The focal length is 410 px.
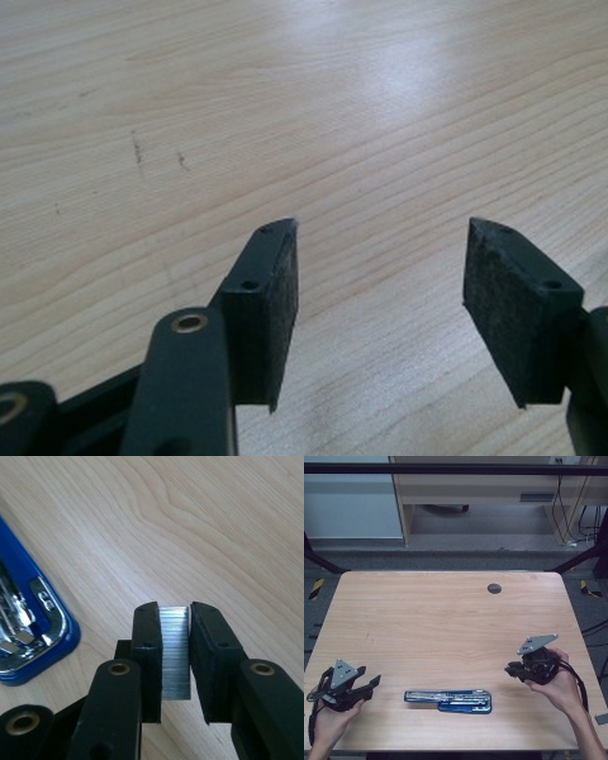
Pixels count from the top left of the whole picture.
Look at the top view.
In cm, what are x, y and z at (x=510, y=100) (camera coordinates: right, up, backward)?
(11.9, 7.4, -22.7)

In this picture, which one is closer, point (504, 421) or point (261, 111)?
point (504, 421)

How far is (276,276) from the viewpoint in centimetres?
8.3

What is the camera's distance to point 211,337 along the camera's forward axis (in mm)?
68

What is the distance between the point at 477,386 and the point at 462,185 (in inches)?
3.74

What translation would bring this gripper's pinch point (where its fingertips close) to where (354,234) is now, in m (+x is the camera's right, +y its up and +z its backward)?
(0.003, 0.005, -0.071)

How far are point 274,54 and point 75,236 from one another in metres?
0.17

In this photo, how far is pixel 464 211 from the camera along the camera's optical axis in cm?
18.4

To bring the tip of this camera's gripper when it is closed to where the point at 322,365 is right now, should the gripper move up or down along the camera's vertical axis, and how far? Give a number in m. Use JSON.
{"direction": "down", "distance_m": 0.043}

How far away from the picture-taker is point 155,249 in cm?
19.1

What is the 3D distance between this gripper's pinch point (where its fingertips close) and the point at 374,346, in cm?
5.4

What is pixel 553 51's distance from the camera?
0.25 meters

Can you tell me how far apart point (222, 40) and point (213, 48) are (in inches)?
0.41

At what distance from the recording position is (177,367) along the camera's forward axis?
0.204ft

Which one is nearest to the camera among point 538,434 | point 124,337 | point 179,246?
point 538,434

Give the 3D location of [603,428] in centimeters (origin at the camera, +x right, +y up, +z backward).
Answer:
(4.5, -3.0, -5.8)

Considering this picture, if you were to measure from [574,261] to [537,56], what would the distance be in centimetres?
15.5

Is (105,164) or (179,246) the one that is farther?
(105,164)

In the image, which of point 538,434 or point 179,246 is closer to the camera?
point 538,434

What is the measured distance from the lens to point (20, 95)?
0.909 ft

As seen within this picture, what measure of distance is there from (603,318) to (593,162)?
16.6cm

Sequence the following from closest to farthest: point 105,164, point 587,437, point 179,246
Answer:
point 587,437 < point 179,246 < point 105,164

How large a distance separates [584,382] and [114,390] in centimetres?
7.6

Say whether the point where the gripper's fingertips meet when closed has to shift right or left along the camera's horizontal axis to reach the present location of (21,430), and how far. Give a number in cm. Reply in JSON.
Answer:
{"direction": "left", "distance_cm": 5.4}

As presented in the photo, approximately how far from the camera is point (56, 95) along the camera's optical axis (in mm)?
273

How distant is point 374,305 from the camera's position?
0.16 meters

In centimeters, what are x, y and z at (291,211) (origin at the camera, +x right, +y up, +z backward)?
(-0.5, 0.8, -19.5)
